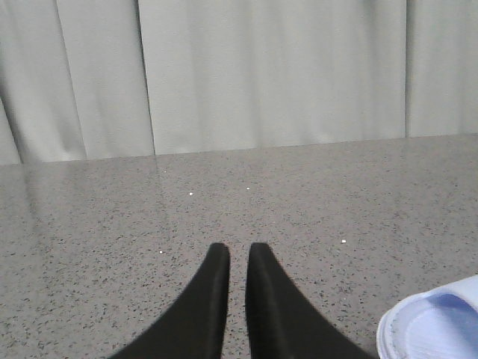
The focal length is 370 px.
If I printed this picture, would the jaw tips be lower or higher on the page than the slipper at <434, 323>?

Higher.

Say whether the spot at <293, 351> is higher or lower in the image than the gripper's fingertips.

Lower.

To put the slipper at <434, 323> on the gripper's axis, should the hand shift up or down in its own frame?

Down.

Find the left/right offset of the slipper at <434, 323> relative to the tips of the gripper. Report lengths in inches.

Right 4.3in.

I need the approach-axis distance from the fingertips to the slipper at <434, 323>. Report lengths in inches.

Approximately 2.5in.

